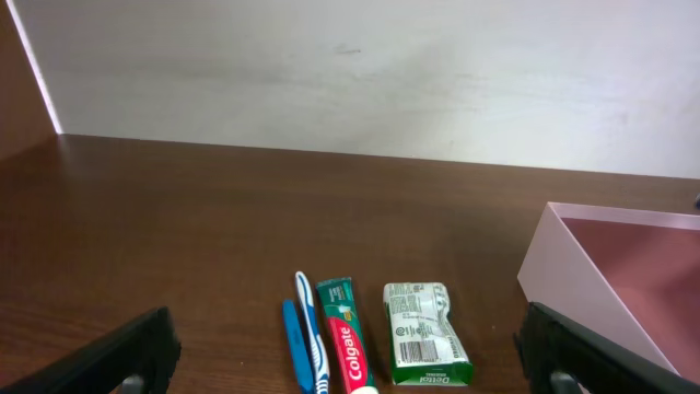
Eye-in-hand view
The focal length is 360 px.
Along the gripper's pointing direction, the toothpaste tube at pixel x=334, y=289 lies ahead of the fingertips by 186 millimetres.
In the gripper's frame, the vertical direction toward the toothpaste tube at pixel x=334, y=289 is down.
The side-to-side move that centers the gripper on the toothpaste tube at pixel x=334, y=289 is 16 millimetres left.
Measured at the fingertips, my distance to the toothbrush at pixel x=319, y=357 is 189 millimetres.
